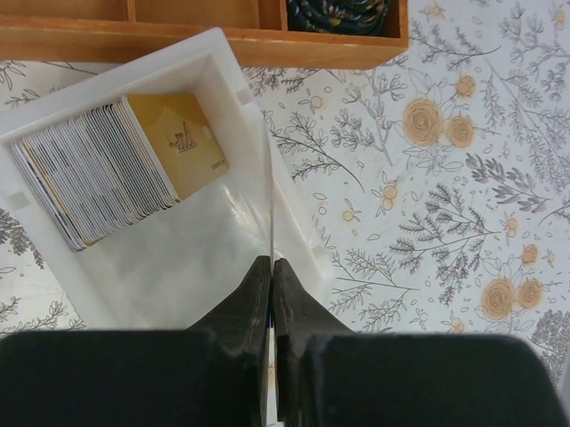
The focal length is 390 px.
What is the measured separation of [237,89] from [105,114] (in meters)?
0.062

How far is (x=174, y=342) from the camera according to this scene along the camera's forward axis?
0.107 feet

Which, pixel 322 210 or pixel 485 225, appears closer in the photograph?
pixel 322 210

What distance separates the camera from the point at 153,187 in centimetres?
18.0

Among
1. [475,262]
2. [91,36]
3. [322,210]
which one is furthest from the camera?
[475,262]

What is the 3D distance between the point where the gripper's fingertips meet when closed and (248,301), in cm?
5.4

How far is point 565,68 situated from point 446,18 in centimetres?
14.6

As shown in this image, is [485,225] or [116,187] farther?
[485,225]

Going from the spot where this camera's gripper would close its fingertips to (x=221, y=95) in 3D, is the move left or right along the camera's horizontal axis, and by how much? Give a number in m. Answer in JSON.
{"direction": "left", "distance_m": 0.028}

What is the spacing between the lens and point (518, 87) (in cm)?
35.8

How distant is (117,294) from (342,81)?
0.222 m

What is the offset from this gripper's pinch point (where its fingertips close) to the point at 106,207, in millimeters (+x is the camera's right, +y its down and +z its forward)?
(-77, -23, 25)

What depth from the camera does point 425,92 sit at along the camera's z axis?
322 millimetres

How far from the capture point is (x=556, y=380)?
0.399 meters

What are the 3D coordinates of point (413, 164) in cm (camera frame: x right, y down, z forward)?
(10.6, -4.1, 32.2)

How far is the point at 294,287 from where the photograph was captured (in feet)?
0.352

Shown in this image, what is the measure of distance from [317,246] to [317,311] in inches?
4.66

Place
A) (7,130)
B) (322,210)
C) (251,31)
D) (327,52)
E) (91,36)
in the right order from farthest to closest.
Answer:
(322,210) → (327,52) → (251,31) → (91,36) → (7,130)

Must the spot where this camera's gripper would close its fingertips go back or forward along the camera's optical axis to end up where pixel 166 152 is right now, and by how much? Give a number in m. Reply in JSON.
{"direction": "forward", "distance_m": 0.039}

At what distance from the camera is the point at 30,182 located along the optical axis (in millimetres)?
162

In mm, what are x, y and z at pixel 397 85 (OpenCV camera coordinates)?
(90, -103, 312)

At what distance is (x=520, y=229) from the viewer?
1.208 feet

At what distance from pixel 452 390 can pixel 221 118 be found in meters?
0.205

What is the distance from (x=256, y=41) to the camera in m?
0.222

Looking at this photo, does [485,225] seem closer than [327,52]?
No

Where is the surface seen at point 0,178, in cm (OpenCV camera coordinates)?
(-11.9, -1.5, 15.6)

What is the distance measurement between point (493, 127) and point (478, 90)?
0.120ft
